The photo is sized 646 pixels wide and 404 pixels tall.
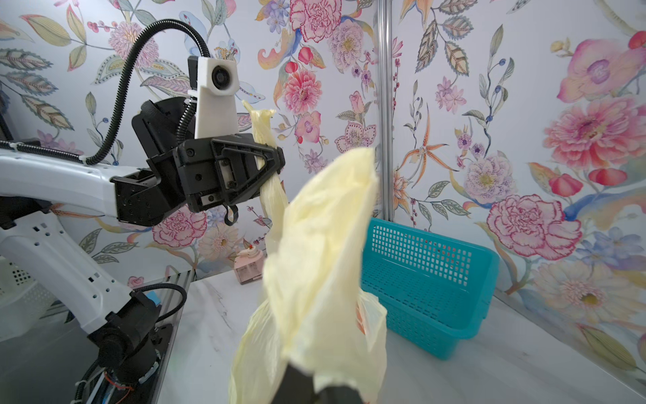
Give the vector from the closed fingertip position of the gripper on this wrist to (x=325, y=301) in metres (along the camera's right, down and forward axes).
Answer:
(0.003, -0.015, -0.015)

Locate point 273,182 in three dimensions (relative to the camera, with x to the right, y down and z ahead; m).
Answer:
(-0.038, -0.009, 0.207)

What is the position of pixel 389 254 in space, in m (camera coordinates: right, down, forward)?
(0.220, 0.168, 0.669)

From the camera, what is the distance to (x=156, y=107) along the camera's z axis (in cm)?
26.0

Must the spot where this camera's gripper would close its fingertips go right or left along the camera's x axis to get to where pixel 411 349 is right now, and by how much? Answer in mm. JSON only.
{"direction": "right", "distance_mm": 179}

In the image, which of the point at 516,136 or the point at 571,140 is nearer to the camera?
the point at 571,140

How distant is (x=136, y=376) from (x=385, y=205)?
2.750 ft

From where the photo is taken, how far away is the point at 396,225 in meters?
0.647

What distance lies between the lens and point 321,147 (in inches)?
31.18

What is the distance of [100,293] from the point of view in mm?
373

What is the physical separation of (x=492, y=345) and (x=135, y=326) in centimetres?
64.0

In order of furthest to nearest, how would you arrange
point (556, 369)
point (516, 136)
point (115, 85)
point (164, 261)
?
1. point (164, 261)
2. point (115, 85)
3. point (516, 136)
4. point (556, 369)

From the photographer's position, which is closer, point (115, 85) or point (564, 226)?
point (564, 226)

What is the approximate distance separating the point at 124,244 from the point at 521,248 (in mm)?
1045

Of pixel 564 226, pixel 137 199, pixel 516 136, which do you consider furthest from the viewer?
pixel 516 136

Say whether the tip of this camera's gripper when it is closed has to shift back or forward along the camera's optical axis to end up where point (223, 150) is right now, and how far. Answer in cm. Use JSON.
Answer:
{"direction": "forward", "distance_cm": 12.1}

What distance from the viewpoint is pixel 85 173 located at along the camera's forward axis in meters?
0.295

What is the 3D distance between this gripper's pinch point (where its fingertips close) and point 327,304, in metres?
0.021

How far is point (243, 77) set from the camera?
662mm

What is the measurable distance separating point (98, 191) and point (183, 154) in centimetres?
18.5

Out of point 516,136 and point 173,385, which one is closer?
point 173,385

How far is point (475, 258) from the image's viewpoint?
51.0 centimetres

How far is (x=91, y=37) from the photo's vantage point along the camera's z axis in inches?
21.15

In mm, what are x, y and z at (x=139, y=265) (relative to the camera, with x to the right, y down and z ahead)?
(-552, 210, 708)

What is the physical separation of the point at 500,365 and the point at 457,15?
67.6cm

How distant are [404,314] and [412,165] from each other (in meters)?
0.500

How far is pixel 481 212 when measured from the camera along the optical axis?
22.25 inches
